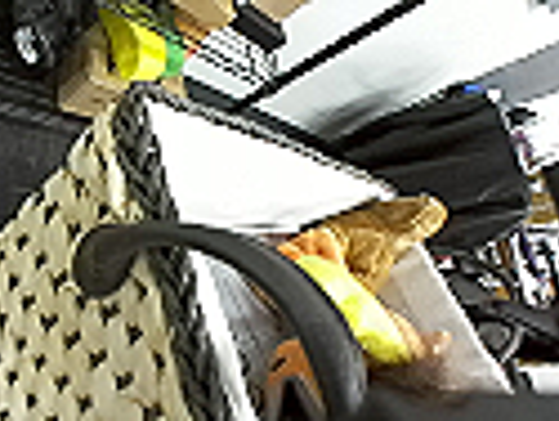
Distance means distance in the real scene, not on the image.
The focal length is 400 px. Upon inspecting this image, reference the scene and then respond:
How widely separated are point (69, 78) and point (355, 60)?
1081mm

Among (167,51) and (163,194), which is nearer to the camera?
(163,194)

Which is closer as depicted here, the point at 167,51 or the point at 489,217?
the point at 167,51

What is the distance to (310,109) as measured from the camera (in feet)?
6.144

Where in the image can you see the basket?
[78, 338]

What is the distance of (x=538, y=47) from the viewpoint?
1.717 metres

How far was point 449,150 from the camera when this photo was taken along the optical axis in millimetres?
1552

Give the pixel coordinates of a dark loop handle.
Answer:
(270, 266)

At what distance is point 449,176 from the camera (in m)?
1.497

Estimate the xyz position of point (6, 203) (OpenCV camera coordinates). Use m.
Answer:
(-0.670, -0.017, 0.917)

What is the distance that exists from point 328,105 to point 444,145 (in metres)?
0.545

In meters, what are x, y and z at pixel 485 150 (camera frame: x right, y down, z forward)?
(0.701, -0.206, 1.463)

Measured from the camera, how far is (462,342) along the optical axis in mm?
405

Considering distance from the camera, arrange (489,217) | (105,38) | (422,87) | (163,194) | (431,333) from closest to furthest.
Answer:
(163,194), (431,333), (105,38), (489,217), (422,87)

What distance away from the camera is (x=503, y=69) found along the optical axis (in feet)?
6.024

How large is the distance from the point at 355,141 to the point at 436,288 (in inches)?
57.00

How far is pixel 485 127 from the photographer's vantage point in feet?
4.915

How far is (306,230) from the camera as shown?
0.489 m

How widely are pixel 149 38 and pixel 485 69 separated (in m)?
1.537
